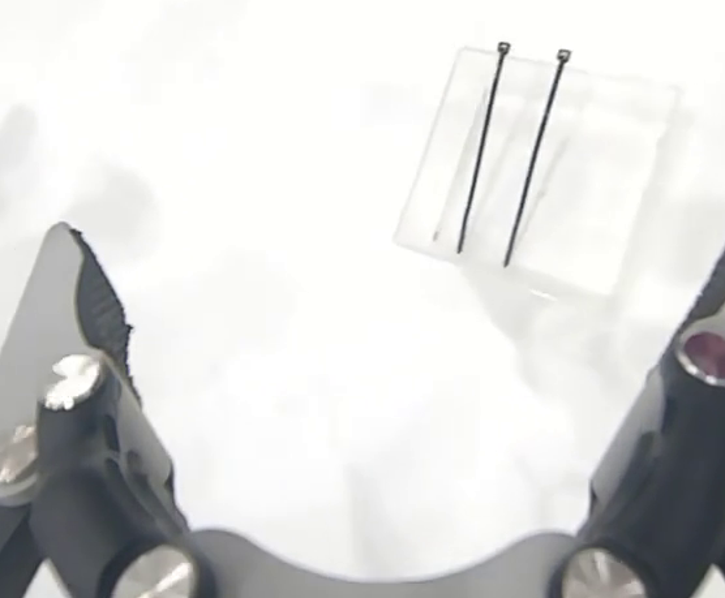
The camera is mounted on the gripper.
The camera depth at the point at column 424, row 309 is 11 inches.
Measured from the camera, the point at column 724, row 28 is 8 inches away.
The camera is separated from the point at column 374, row 549 by 12 inches.
From the camera's viewpoint, the closer of the point at column 69, row 205 and the point at column 221, row 347 is the point at column 221, row 347.
